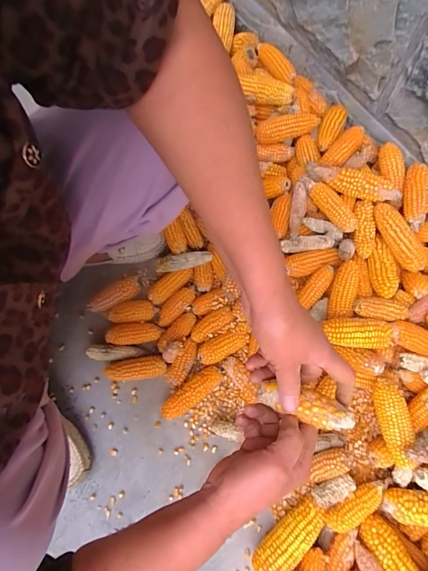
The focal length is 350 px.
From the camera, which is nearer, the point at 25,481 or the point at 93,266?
the point at 25,481

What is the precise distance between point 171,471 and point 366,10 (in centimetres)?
77.7

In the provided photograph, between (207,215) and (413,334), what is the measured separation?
411 millimetres

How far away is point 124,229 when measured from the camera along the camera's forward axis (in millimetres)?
401

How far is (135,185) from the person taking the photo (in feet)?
1.201

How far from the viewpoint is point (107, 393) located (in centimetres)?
61.0

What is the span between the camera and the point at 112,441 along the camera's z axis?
585 mm

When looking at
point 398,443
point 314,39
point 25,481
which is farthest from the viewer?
point 314,39

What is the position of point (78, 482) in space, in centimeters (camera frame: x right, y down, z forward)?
(-21.3, 30.9, 54.4)

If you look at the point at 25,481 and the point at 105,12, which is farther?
the point at 25,481

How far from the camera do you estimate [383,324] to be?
522 mm

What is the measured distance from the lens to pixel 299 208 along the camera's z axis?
581 mm

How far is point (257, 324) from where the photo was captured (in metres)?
0.302

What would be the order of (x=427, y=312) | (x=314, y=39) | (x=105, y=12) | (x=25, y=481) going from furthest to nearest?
(x=314, y=39) → (x=427, y=312) → (x=25, y=481) → (x=105, y=12)

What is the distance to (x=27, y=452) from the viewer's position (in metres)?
0.256

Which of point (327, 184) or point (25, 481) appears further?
point (327, 184)

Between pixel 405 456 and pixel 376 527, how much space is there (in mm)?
107

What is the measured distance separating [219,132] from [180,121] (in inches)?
1.21

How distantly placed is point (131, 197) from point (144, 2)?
0.183m

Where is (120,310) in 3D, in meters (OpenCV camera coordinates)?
(-0.167, 0.045, 0.618)

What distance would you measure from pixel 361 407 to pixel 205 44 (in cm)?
54.7

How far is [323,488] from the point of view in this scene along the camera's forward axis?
0.498m

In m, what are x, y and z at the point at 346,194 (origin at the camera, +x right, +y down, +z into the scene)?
(0.222, -0.154, 0.583)
